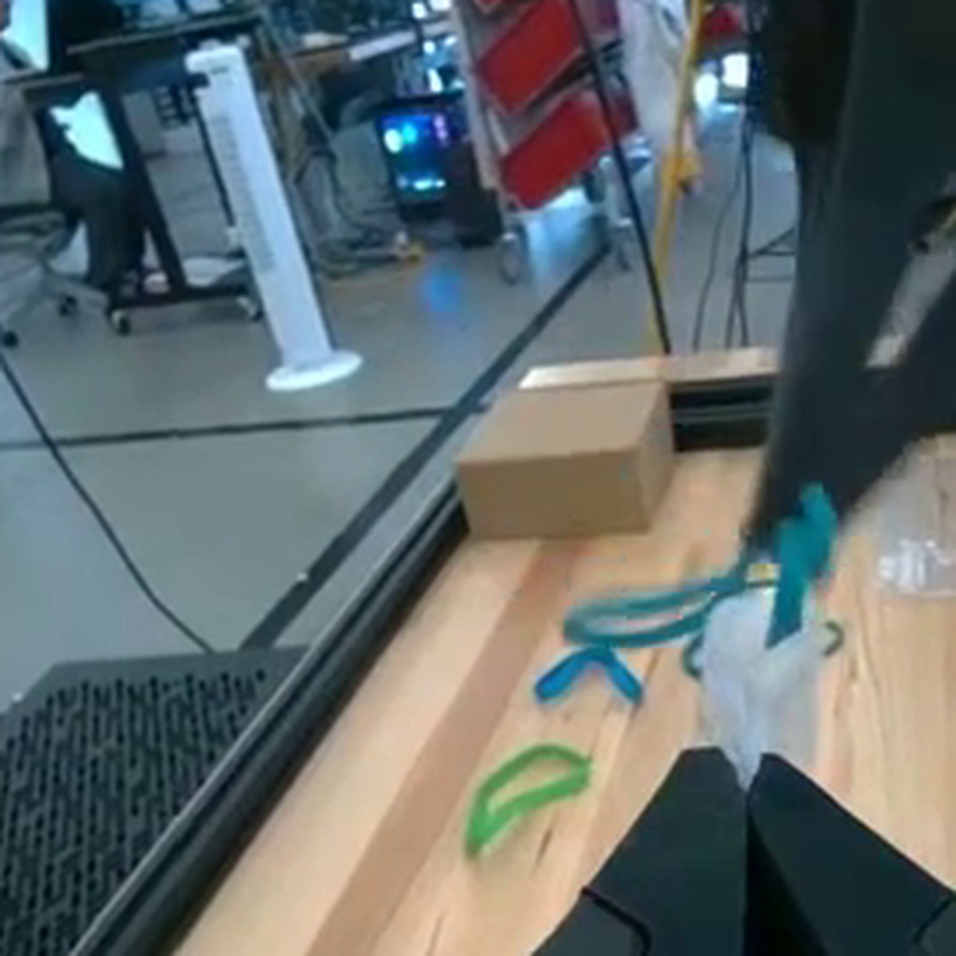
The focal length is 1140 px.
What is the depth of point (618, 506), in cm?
63.0
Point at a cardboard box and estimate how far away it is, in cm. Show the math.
Location: (569, 460)
Opposite edges: (456, 469), (669, 454)
Size in the image = sqrt((669 - 456)**2 + (469 - 454)**2) = 214 px
Physical size ~ 12.1 cm
Depth = focal length * physical size / size in the image = 1140 * 12.1 / 214 = 64.5 cm
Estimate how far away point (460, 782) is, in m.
0.470
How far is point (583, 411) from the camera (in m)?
0.672
